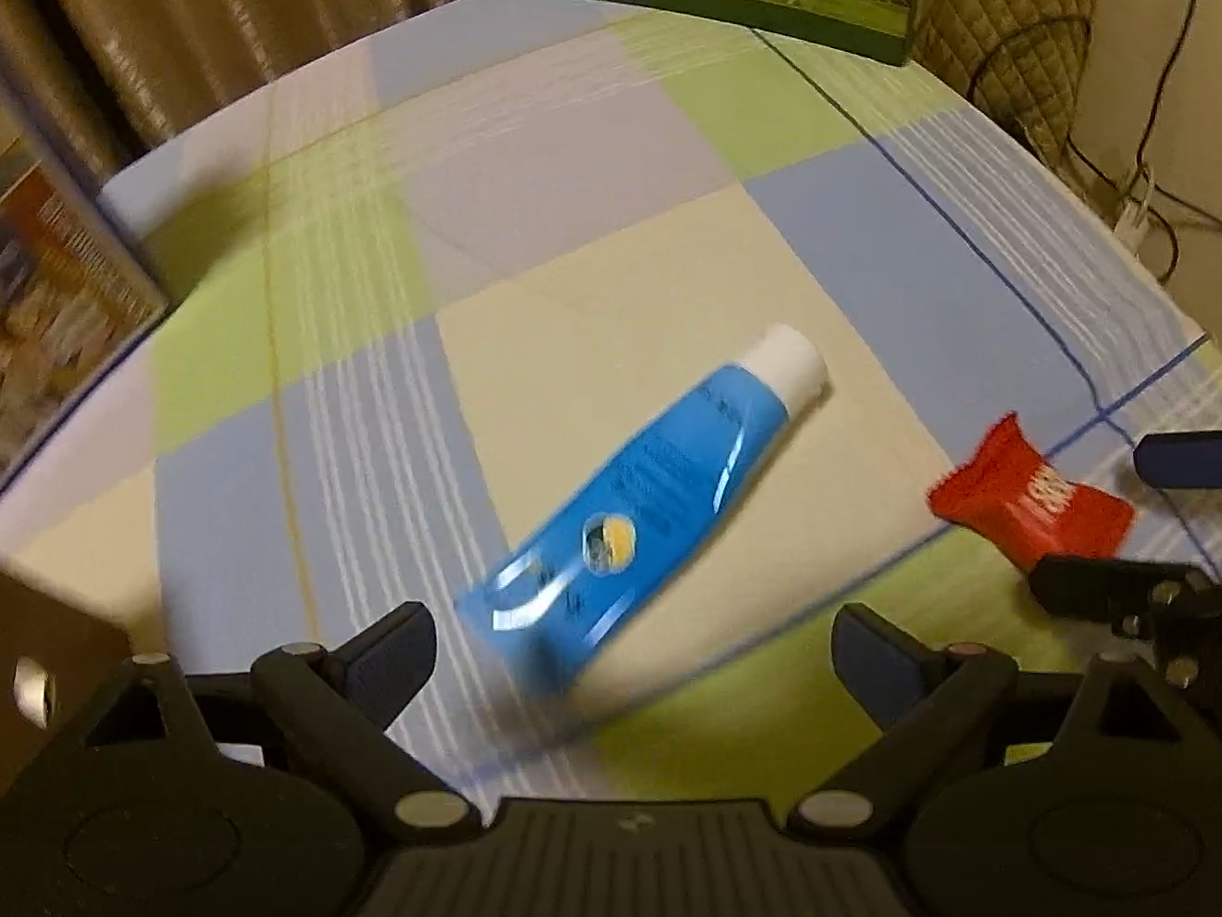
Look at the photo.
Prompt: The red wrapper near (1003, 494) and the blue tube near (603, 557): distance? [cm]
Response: 13.0 centimetres

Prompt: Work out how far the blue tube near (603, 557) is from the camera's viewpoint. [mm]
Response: 213 millimetres

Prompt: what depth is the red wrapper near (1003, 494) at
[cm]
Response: 19.8 centimetres

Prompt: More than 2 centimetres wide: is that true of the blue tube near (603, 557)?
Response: yes

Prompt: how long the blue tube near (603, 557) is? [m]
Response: 0.139 metres

